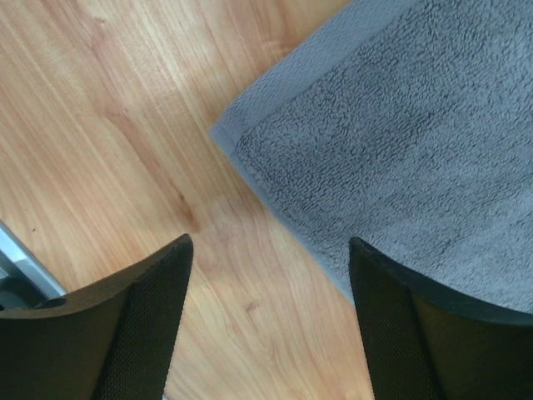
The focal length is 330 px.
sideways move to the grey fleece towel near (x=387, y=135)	Right: 50mm.
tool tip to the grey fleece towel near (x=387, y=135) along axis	29mm.
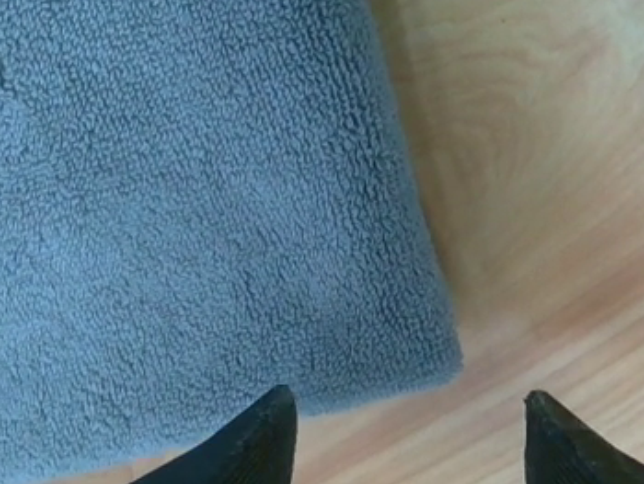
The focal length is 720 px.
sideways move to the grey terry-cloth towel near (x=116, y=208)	Left: 61mm.
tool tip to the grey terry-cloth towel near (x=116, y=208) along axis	32mm.
